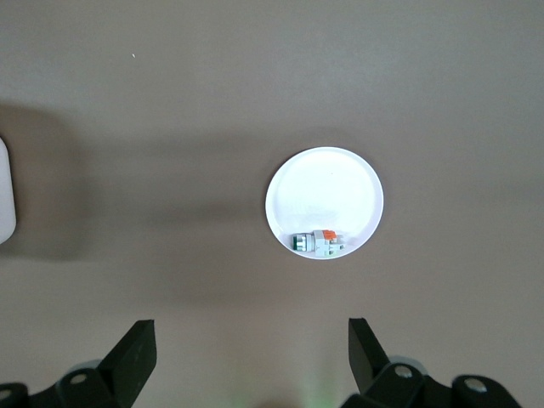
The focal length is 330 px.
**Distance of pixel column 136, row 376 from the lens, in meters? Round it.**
0.13

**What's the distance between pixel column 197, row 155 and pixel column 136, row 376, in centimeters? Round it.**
42

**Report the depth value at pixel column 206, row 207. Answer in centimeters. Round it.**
54

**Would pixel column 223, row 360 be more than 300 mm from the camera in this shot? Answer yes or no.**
yes

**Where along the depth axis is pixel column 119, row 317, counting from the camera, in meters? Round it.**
0.60

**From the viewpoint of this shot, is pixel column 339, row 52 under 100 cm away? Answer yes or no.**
yes

